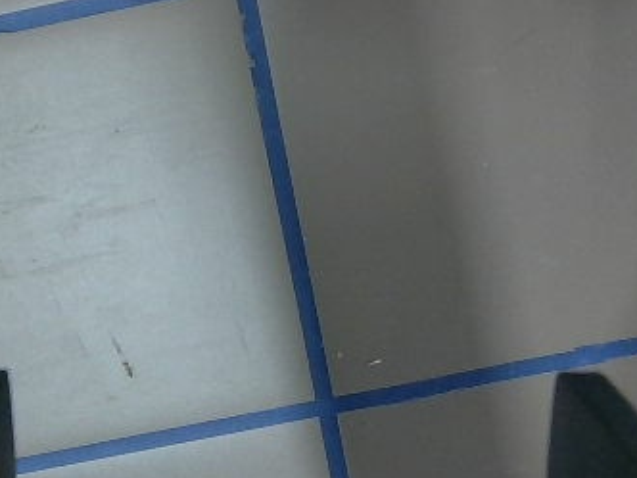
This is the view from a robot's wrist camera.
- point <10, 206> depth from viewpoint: 45.6 cm
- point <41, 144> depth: 44.9 cm
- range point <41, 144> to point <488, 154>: 23.1 cm
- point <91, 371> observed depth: 48.7 cm
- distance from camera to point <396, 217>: 48.0 cm
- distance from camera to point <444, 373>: 50.9 cm
